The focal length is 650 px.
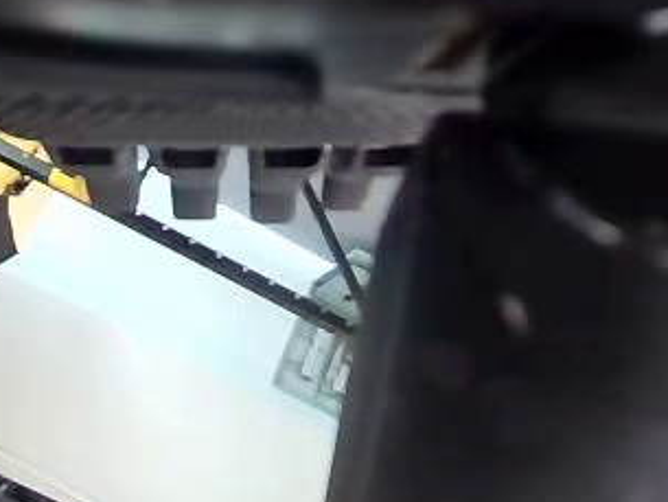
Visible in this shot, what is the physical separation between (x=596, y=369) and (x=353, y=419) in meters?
0.022

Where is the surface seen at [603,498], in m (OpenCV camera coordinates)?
(0.019, 0.018, 0.049)

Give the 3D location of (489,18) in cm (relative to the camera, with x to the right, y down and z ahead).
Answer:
(1.2, -1.8, 5.2)

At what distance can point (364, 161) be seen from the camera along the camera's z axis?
0.352ft

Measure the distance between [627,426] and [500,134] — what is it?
2.3 cm

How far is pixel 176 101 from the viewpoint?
6.3 cm

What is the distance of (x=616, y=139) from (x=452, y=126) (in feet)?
0.039

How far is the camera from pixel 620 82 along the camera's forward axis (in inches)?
2.04

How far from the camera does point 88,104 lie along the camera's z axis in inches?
2.44

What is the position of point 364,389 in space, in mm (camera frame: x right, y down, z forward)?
(3, 12, 59)

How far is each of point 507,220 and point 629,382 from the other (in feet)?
0.045

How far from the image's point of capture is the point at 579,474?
4.9cm

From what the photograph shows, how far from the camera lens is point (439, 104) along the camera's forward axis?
0.208ft

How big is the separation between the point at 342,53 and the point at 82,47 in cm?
2.2

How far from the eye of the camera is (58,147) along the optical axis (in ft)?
0.274

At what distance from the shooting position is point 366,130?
74 millimetres

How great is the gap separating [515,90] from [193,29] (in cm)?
2.6

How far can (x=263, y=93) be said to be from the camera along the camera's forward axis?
62 mm
